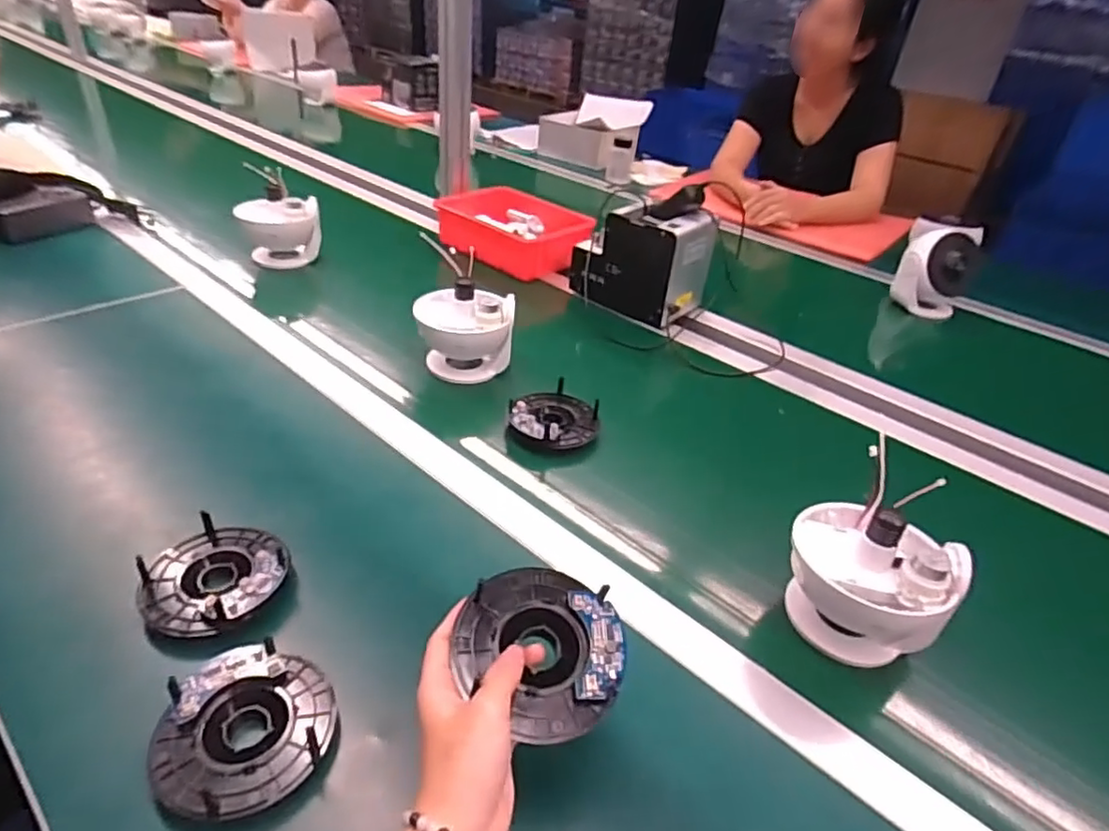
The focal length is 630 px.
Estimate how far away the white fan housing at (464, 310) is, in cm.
78.5
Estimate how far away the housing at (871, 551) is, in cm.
48.4
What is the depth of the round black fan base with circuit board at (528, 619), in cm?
37.8
